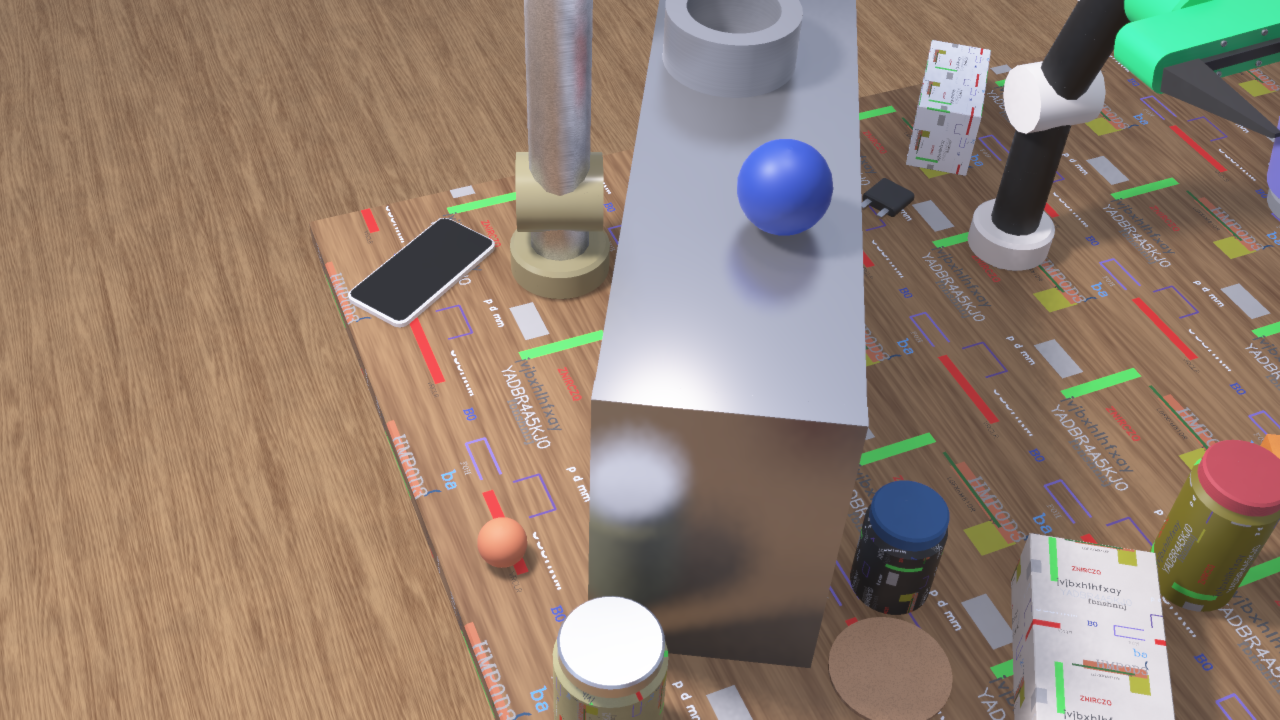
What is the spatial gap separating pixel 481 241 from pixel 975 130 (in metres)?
0.533

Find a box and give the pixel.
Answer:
(949, 108)

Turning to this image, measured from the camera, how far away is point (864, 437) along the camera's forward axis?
83.1 cm

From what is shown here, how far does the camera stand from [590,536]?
93.2cm

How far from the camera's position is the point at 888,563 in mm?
1010

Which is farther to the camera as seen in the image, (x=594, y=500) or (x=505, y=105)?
(x=505, y=105)

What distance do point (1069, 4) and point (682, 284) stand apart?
8.848 feet

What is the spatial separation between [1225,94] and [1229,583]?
0.374 metres

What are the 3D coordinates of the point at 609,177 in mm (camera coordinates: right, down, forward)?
(-33, -195, 1434)

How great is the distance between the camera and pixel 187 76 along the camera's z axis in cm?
292.2

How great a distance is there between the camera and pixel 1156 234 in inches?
55.18

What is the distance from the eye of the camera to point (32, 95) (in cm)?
285.2

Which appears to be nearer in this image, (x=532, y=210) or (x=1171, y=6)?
(x=1171, y=6)

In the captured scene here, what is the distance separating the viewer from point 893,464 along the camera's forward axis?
1168 millimetres

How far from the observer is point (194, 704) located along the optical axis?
1870mm

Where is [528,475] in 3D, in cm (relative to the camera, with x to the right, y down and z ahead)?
(-9.5, 9.9, 114.5)

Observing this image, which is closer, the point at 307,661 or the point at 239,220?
the point at 307,661

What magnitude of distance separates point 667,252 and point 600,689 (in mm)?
298
